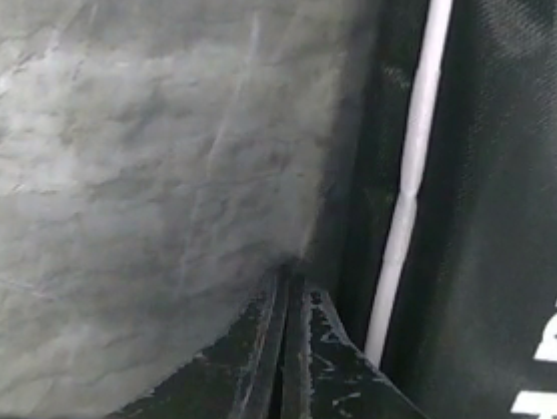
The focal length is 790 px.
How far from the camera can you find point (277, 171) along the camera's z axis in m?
0.142

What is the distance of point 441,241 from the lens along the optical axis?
0.135 m

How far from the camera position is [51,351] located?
0.465ft

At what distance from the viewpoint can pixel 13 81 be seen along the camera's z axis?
118mm

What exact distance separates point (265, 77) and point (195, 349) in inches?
2.17

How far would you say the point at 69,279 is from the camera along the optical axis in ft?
0.448

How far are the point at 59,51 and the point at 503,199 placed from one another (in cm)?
7.6

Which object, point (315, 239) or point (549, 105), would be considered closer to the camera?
point (549, 105)

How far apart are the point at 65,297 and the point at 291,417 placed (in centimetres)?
6.8

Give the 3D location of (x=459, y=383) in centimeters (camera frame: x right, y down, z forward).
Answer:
(3.4, 3.3, 14.7)

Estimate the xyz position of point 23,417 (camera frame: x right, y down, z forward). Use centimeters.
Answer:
(-4.6, 3.8, 14.6)

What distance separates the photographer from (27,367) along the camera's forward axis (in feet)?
0.464

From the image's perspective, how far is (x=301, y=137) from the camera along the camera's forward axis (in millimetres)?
140

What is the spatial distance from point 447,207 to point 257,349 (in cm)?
4.8

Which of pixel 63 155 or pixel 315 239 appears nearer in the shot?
pixel 63 155

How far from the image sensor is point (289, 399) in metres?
0.087

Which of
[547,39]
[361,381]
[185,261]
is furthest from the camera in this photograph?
[185,261]

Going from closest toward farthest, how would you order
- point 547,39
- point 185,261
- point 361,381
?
point 361,381, point 547,39, point 185,261

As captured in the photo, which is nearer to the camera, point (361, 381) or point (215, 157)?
point (361, 381)

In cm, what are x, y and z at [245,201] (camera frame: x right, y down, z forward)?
(-0.6, -0.1, 14.2)

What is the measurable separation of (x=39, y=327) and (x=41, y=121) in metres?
0.038

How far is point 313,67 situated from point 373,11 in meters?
0.014

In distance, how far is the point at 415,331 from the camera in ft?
0.468
